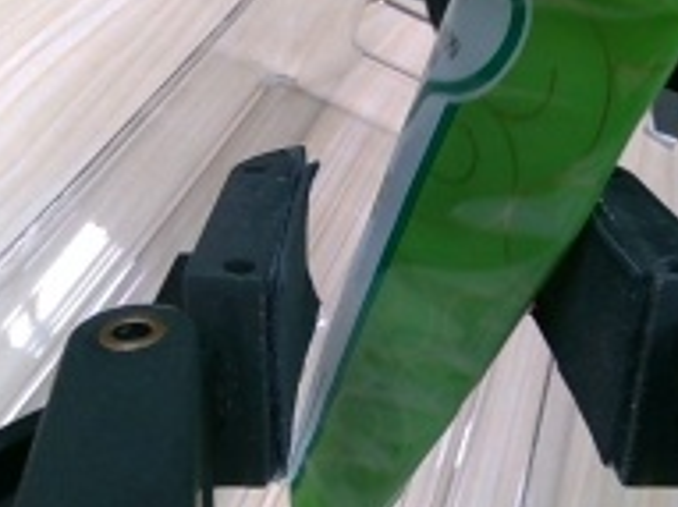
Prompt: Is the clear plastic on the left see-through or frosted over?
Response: see-through

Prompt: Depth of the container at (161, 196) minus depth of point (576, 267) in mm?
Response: around 242 millimetres

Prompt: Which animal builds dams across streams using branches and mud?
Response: the beaver

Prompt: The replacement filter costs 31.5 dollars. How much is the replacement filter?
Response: The replacement filter costs 31.5 dollars.

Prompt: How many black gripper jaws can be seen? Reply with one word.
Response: Two

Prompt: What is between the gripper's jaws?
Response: a green packet

